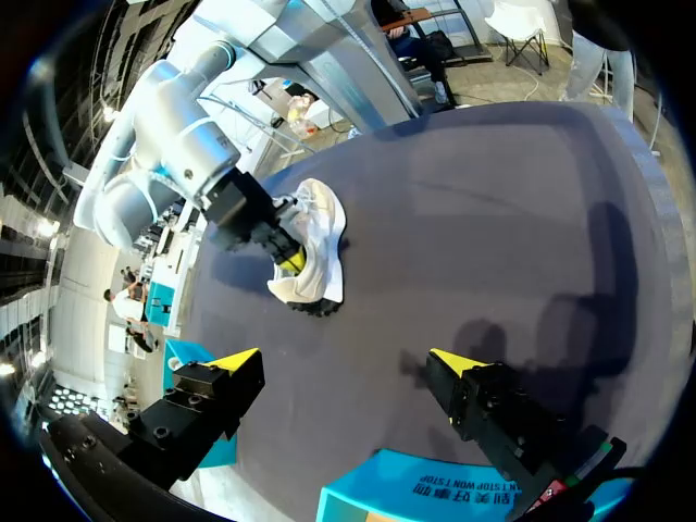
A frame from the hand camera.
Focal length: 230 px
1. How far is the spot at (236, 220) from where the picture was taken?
26.4 cm
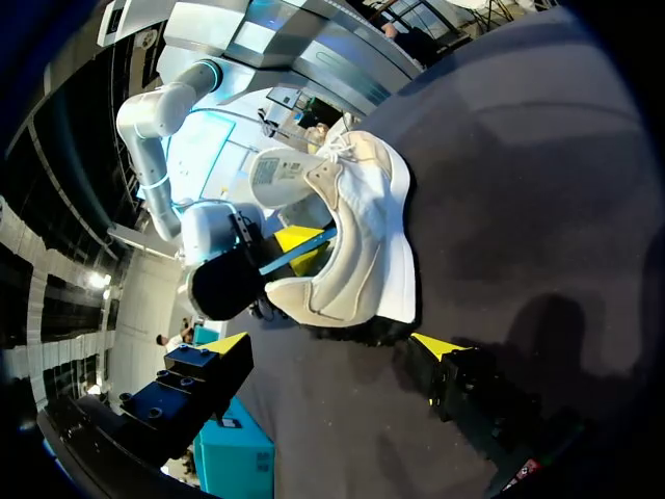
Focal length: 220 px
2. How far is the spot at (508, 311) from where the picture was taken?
11.5 cm
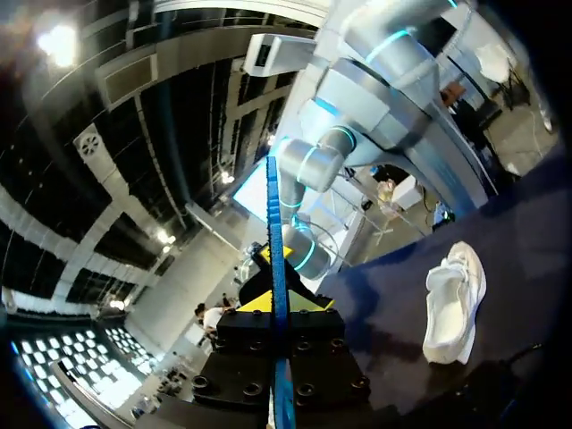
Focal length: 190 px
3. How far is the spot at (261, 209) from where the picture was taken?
211.5 cm
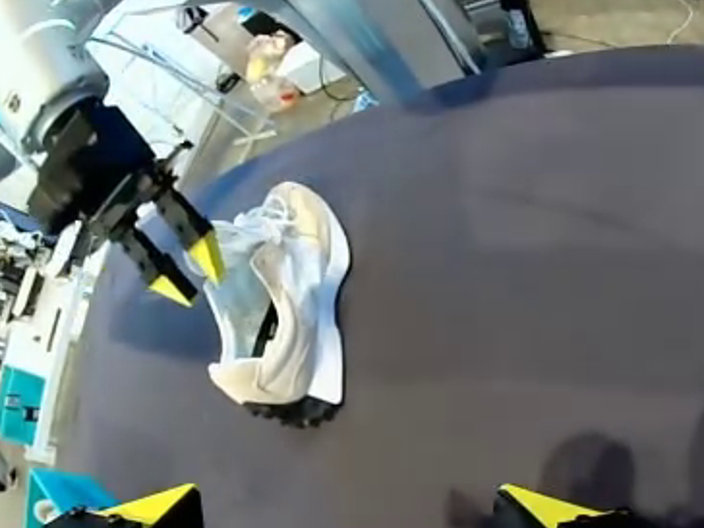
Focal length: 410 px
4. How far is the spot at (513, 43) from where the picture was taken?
148.3 cm
